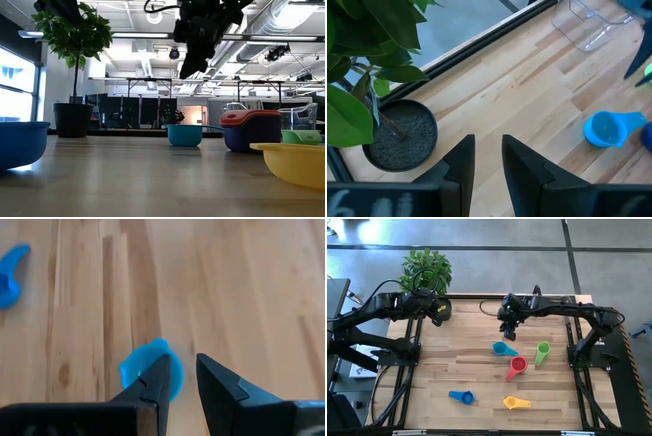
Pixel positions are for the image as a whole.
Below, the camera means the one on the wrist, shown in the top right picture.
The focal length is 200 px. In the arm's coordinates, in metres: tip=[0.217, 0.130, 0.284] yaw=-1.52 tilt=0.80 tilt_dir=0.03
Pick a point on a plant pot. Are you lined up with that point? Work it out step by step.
Plant pot: pixel (400, 134)
Going straight down, the gripper lands at: (475, 186)
Error right in the picture: about -0.124 m
Error up in the picture: about 0.069 m
Picture right, in the arm's axes = (cos(yaw), sin(yaw)) = (cos(-1.52), sin(-1.52)) = (0.051, -0.999)
Picture up, in the arm's axes = (-sin(yaw), cos(yaw)) = (0.999, 0.051)
Move = error right * picture right + error up * picture up = -0.124 * (0.051, -0.999) + 0.069 * (0.999, 0.051) = (0.063, 0.127) m
Goal = tip + move = (0.217, 0.130) + (0.063, 0.127) = (0.280, 0.257) m
Length of the move = sqrt(0.063^2 + 0.127^2) = 0.142 m
Lined up (within 0.02 m)? 0.142 >= 0.02, so no
